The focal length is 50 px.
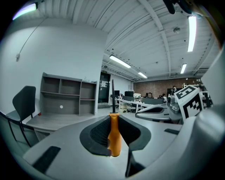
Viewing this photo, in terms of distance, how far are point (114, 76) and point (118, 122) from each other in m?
4.62

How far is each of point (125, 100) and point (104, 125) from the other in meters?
2.98

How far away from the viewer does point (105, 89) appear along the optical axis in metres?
4.23

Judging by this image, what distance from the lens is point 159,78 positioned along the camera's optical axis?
374.0cm

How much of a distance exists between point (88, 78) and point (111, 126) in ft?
2.98

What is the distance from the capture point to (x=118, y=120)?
0.10 meters

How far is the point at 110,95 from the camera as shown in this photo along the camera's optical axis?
14.117ft

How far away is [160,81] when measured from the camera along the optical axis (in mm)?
3780

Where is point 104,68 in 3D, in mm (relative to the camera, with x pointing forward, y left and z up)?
(3705, 635, 1547)

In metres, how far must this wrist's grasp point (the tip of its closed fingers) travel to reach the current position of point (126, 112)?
3.42

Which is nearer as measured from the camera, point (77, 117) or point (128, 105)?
point (77, 117)

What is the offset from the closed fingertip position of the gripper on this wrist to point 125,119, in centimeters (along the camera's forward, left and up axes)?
(-2.6, -1.2, 0.2)

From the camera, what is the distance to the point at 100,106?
353.2 centimetres

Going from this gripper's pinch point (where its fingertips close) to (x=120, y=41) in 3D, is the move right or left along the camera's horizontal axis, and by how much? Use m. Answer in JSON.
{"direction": "right", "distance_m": 0.228}

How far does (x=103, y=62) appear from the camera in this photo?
8.679ft

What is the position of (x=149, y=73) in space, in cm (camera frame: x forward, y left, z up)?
(365.7, -288.6, 129.0)

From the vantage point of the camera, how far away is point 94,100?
0.93 meters

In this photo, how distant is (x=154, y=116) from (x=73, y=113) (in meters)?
1.06

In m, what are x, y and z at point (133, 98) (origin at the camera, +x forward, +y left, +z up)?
(2.558, -0.994, -0.460)

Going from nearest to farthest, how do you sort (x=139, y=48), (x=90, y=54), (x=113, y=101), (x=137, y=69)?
(x=113, y=101) → (x=90, y=54) → (x=139, y=48) → (x=137, y=69)

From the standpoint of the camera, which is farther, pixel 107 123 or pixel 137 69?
pixel 137 69

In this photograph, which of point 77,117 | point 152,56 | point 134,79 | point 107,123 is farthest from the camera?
point 134,79

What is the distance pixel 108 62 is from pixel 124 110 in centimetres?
295.7

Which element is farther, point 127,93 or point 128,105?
point 128,105

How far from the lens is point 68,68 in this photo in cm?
71.0

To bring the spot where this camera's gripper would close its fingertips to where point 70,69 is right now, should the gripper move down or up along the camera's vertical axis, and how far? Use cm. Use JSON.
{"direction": "up", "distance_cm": 39.3}

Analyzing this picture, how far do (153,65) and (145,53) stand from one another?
3.984ft
